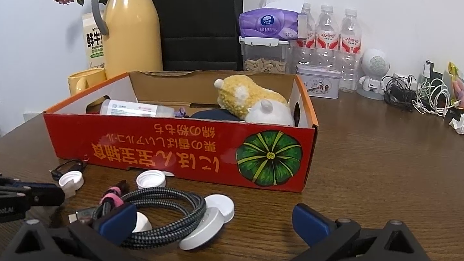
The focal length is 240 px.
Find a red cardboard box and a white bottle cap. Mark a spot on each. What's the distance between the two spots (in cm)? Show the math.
Red cardboard box: pixel (219, 152), depth ≈ 21.7 cm
White bottle cap: pixel (212, 222), depth ≈ 16.2 cm
Gap in the image plane ≈ 4.8 cm
Depth gap = 21.7 − 16.2 = 5.5 cm
Distance = √(gap in the image plane² + depth gap²) = √(4.8² + 5.5²) = 7.3 cm
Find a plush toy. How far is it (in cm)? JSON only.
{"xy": [240, 95], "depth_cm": 30.1}
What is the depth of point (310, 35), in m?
0.52
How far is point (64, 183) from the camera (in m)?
0.23
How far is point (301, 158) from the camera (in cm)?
20.0
